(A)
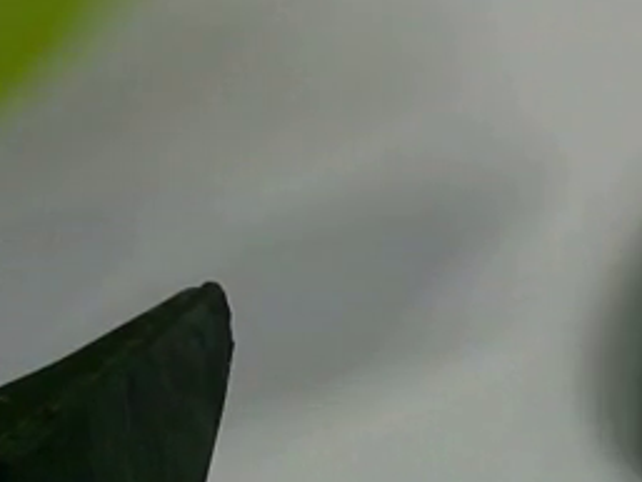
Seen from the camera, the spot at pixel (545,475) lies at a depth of 25 centimetres.
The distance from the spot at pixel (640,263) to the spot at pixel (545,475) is 7 centimetres.
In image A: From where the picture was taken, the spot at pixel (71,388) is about 11 centimetres away.
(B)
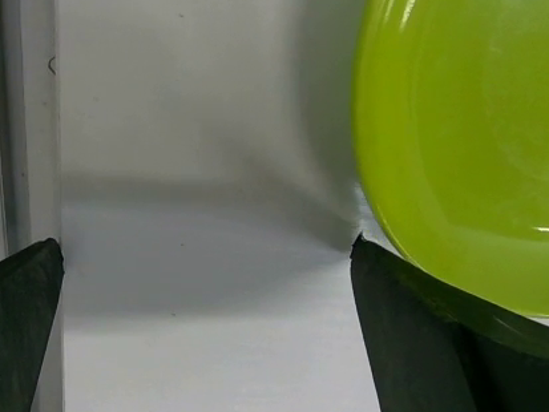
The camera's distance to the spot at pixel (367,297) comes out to 14 centimetres.
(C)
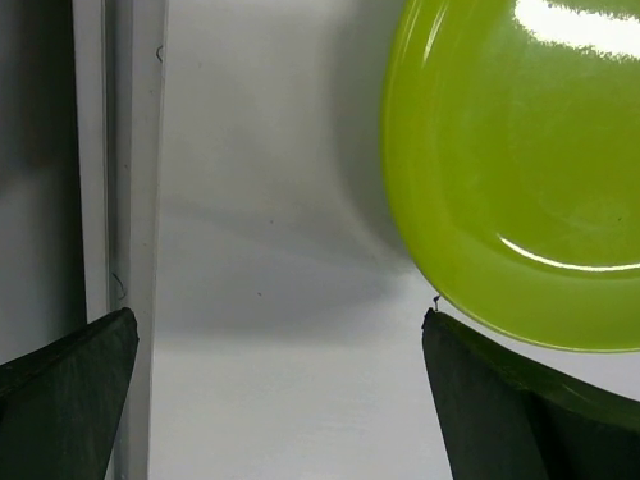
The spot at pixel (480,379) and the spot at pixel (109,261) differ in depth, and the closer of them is the spot at pixel (480,379).
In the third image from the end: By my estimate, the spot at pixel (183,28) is 18 centimetres from the camera.
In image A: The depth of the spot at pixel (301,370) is 22 centimetres.
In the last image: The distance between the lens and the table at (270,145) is 14 centimetres.
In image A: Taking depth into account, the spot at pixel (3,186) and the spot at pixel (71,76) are 3 centimetres apart.
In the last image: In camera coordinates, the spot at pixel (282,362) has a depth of 18 centimetres.
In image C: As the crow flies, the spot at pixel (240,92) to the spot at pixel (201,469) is 16 centimetres.
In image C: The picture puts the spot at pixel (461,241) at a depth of 15 centimetres.
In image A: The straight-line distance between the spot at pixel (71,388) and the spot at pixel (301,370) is 12 centimetres.
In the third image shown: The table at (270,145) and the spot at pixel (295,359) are 8 centimetres apart.
